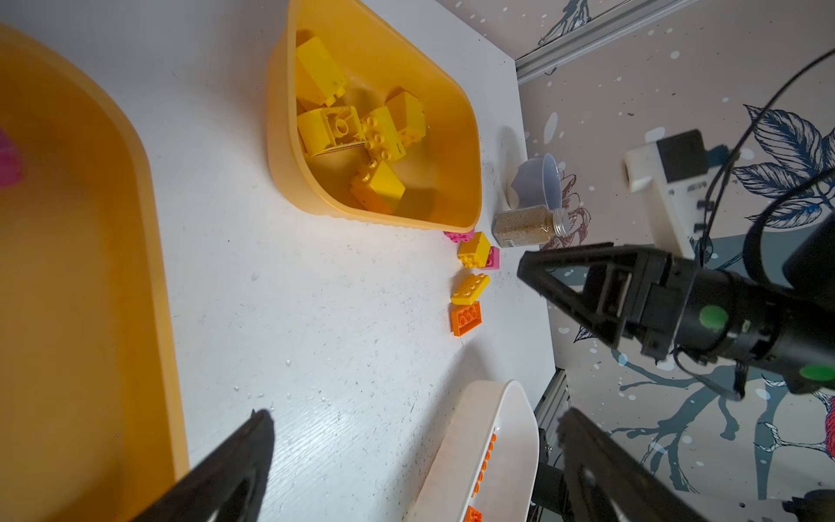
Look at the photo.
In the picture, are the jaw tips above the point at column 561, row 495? Yes.
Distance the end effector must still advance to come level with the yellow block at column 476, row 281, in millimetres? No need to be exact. Looks like 297 mm.
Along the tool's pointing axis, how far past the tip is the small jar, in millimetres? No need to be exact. 386 mm ahead.
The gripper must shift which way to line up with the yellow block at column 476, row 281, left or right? Going by the photo, right.
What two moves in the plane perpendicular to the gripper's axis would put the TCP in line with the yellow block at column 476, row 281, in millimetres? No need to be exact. The gripper should go 91 mm right and 133 mm down.
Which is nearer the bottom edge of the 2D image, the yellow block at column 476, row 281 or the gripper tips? The gripper tips are nearer the bottom of the 2D image than the yellow block at column 476, row 281.
